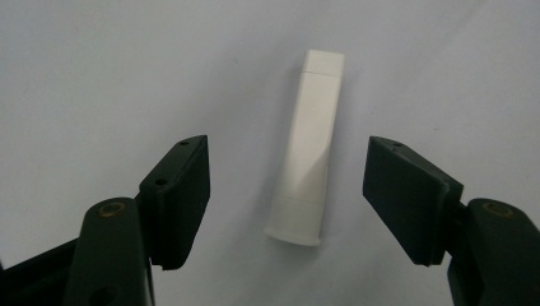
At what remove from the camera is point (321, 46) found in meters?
0.151

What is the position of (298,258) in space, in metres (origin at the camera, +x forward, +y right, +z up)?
(0.143, 0.015, -0.054)

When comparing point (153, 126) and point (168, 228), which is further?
point (153, 126)

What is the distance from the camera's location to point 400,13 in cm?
14.8

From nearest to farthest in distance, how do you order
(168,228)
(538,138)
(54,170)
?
(168,228) < (538,138) < (54,170)

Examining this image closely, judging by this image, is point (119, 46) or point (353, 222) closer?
point (353, 222)

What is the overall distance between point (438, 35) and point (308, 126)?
0.293ft

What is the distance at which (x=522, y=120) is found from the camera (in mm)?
137

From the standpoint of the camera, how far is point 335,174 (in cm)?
14.4

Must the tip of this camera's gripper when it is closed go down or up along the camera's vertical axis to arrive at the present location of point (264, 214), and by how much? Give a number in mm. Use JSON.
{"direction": "down", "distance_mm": 31}

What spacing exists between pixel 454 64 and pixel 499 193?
0.225 ft

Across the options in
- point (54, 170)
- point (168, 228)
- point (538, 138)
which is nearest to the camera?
point (168, 228)

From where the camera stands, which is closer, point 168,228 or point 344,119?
point 168,228

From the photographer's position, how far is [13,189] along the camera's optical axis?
6.45 inches

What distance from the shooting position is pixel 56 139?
0.164 meters

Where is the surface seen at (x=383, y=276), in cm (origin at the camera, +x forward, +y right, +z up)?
(13.7, 5.7, -6.1)

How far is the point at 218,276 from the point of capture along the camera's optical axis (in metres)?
0.146

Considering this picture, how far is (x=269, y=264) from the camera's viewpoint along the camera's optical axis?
144 millimetres

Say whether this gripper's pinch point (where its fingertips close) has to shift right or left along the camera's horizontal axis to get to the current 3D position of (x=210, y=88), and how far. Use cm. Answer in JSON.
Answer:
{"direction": "left", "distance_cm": 4.3}

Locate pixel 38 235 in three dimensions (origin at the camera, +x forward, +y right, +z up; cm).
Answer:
(15.9, -13.4, -4.8)

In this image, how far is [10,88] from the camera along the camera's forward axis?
170mm

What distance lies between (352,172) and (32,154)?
0.612ft

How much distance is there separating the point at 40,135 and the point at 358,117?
18.6 centimetres

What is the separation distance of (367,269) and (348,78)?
3.91 inches

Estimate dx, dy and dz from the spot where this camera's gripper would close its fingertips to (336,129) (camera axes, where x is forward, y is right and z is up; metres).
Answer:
(0.035, 0.025, 0.015)

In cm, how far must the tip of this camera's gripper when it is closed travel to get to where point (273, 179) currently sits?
3.9
